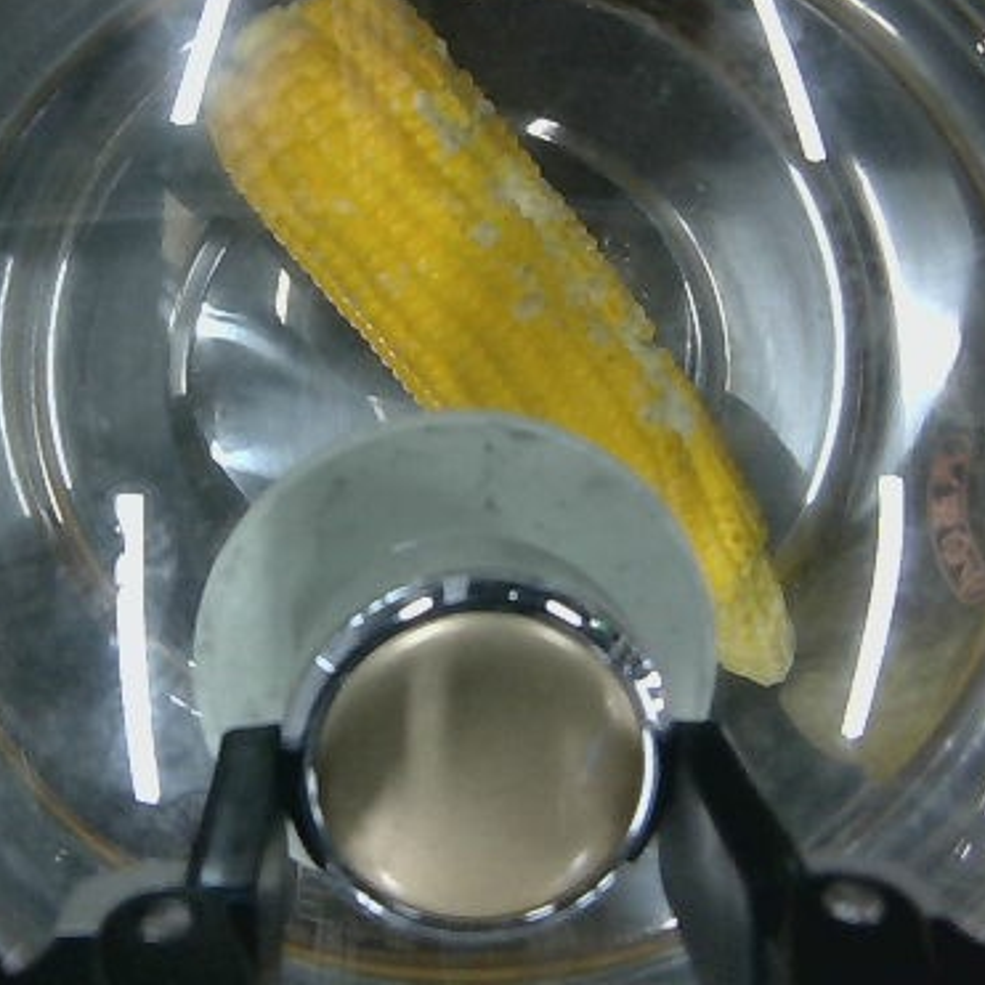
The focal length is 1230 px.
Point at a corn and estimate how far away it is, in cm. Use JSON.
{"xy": [370, 155], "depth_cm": 23.1}
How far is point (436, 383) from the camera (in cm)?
24.7
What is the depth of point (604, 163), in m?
0.270
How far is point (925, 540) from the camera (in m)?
0.244
